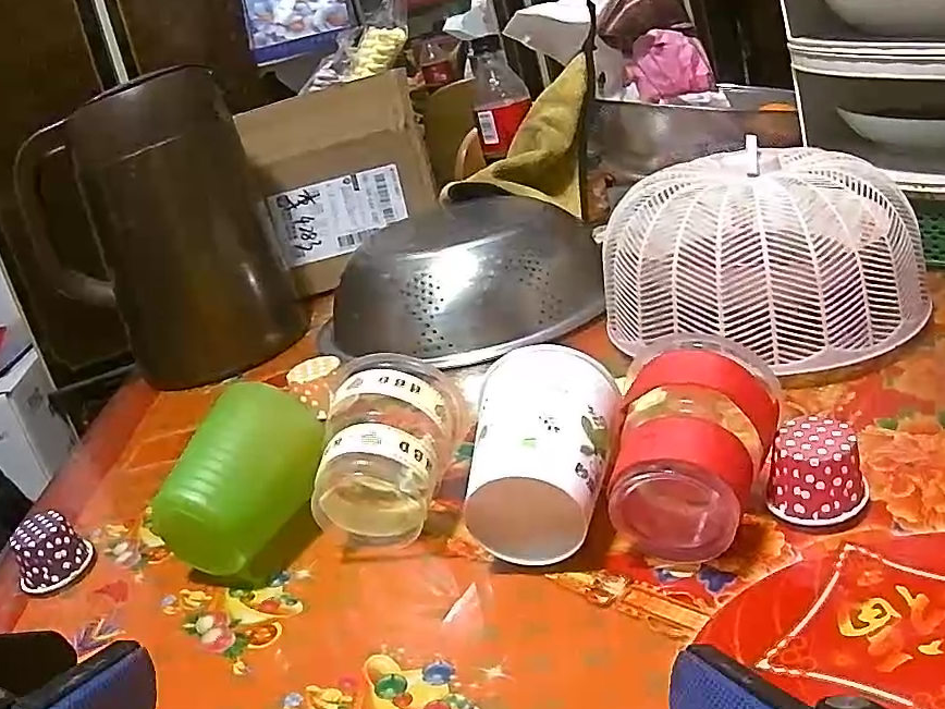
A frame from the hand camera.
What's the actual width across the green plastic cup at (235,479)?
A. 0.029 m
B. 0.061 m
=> B
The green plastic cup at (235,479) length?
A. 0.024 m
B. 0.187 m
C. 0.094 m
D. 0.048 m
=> C
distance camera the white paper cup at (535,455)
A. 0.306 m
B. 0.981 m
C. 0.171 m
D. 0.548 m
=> A
